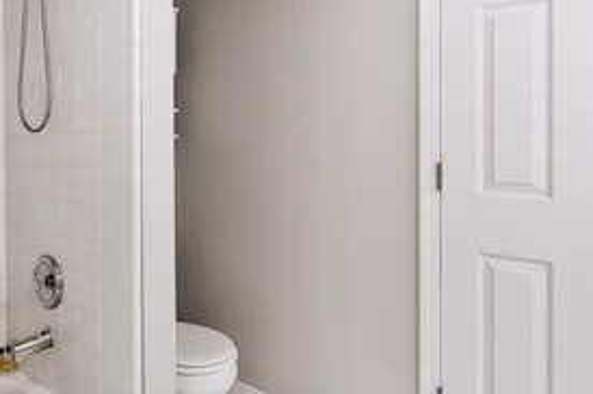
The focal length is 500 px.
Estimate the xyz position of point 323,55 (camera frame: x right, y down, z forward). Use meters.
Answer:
(0.08, -0.55, 1.96)

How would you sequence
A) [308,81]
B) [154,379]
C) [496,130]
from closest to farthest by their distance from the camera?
1. [154,379]
2. [496,130]
3. [308,81]

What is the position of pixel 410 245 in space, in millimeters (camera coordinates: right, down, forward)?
(340, 149, 1867)

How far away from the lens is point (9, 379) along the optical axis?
5.32 feet

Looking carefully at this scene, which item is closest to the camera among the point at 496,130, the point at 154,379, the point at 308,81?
the point at 154,379

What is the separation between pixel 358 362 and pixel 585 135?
1.04 metres

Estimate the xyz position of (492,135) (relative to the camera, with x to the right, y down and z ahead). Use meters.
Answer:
(0.55, -0.20, 1.70)

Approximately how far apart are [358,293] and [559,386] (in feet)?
1.99

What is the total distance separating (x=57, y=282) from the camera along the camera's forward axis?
5.01ft

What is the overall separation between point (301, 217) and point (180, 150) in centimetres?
76

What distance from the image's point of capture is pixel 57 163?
4.94 feet

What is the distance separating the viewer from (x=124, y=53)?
1285 mm

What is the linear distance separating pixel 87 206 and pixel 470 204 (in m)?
1.18

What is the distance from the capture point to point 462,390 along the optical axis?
182cm

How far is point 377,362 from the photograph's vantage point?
1971 mm

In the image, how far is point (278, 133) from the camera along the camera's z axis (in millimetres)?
2107

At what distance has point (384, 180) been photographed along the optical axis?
1.89 meters

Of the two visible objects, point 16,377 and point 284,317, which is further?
point 284,317

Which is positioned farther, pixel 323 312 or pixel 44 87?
pixel 323 312

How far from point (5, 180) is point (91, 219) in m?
0.57

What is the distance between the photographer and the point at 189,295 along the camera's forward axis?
2480 mm

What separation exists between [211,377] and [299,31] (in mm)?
1356

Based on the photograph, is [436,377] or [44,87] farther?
[436,377]
